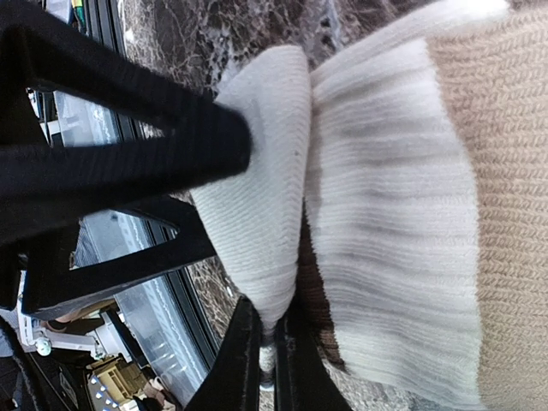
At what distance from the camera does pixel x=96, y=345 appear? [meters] approx. 0.801 m
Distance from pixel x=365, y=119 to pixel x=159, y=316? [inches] approx. 10.6 in
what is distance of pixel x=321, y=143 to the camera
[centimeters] approx. 6.3 cm
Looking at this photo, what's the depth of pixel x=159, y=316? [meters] approx. 0.259 m
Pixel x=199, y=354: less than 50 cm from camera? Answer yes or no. yes
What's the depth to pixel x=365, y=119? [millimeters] approx. 52 mm
